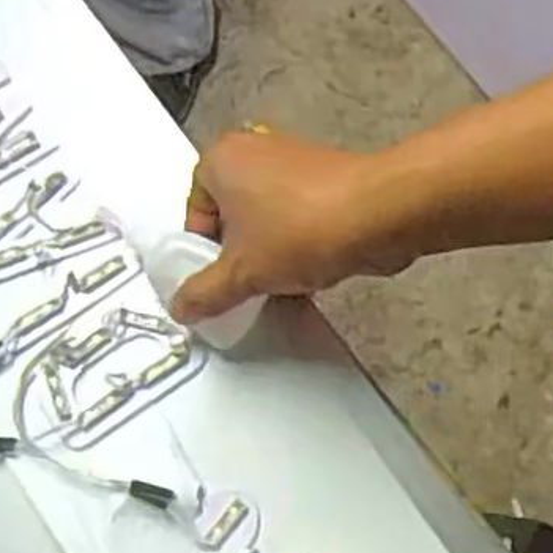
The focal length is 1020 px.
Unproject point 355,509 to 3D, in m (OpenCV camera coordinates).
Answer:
(0.039, 0.115, 0.502)

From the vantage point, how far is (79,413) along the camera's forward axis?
0.510m

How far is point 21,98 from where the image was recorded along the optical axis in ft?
1.859

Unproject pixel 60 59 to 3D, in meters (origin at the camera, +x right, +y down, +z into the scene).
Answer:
(-0.122, -0.122, 0.575)

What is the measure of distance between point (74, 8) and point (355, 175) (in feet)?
0.833

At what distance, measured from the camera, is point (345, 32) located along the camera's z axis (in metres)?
1.416

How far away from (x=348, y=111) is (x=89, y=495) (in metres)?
0.973

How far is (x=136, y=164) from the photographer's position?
0.549 meters

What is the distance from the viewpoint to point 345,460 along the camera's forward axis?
510 millimetres

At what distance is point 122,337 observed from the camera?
1.712ft

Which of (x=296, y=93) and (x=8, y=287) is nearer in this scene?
(x=8, y=287)

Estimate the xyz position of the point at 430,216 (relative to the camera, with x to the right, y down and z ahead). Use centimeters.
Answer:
(6.1, -2.4, 40.3)

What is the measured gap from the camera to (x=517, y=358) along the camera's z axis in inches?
51.10

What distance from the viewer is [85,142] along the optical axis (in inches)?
22.01

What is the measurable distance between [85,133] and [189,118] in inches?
31.52

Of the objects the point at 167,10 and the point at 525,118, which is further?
the point at 167,10

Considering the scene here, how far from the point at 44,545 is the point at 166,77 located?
0.952 metres

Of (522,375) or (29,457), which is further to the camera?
(522,375)

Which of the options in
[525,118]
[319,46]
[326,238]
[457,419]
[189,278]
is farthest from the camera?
[319,46]

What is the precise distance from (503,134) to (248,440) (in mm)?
208

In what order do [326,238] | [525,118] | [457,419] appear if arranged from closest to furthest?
[525,118] < [326,238] < [457,419]

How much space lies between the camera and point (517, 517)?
122.3 centimetres

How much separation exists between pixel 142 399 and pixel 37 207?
12.1cm
